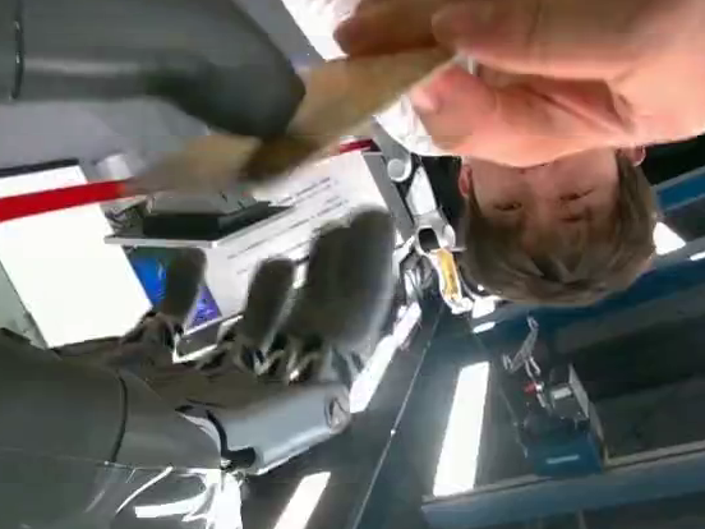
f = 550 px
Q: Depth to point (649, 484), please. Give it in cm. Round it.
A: about 200 centimetres
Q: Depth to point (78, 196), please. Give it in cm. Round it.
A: about 121 centimetres
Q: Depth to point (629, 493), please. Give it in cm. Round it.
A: about 204 centimetres
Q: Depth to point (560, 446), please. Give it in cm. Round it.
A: about 214 centimetres
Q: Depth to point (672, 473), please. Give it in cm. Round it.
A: about 196 centimetres
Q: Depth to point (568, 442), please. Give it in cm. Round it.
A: about 213 centimetres
